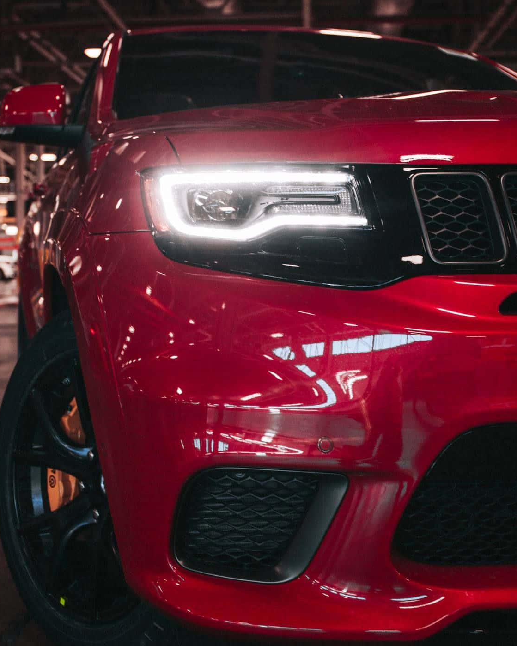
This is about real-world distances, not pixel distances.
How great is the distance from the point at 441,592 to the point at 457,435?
26cm

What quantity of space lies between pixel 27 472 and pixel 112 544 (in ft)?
1.18

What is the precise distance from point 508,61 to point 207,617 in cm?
2109

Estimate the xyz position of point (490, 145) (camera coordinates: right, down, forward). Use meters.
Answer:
(0.40, -0.30, 1.54)

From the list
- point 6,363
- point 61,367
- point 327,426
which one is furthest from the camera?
point 6,363

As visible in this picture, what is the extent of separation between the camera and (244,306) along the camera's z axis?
57.0 inches

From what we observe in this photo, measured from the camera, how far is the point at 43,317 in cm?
256

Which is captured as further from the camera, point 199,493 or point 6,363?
point 6,363

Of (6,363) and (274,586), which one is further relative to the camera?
(6,363)

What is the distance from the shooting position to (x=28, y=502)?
6.67ft

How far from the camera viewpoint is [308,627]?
144 centimetres

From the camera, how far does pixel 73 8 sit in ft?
56.5

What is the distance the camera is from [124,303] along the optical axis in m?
1.53

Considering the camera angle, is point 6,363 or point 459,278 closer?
point 459,278

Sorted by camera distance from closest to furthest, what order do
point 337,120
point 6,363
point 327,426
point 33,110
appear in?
1. point 327,426
2. point 337,120
3. point 33,110
4. point 6,363

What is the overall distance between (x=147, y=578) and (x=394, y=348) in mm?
576

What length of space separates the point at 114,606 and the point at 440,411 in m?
0.84

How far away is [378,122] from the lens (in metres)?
1.61

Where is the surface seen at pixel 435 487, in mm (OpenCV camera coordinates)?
(291, 271, 1478)

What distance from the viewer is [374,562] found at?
1.43m

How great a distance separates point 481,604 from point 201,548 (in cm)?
46

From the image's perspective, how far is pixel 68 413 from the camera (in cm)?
204

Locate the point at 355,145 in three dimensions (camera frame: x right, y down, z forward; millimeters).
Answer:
(168, -308, 1569)
